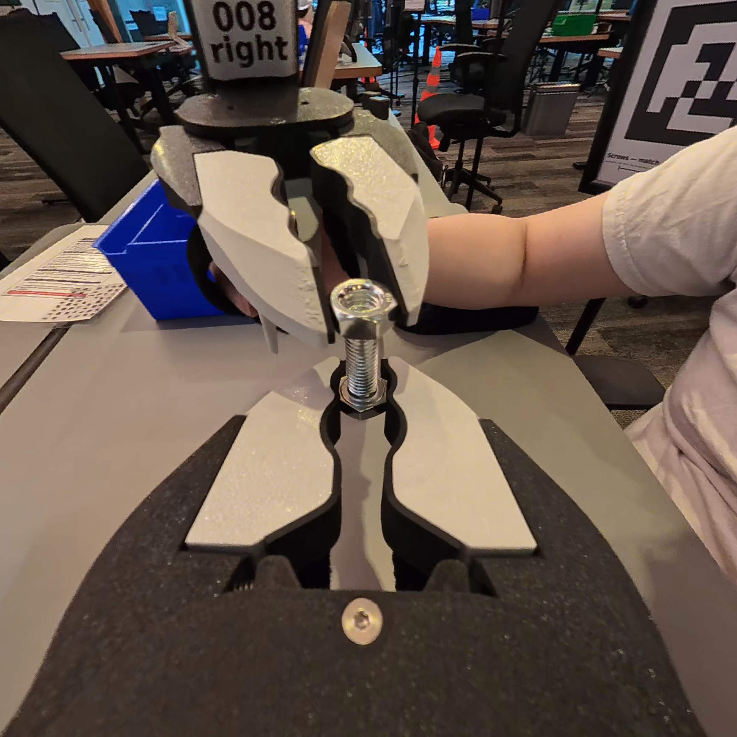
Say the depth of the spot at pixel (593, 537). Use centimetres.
Around 6.5 cm.
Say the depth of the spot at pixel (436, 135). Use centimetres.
Around 292.8 cm.
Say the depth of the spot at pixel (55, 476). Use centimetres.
Around 27.7 cm.
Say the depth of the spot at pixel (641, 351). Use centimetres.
Around 142.3 cm.
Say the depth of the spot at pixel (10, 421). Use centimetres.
Around 32.0 cm.
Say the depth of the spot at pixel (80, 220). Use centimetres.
Around 243.3 cm.
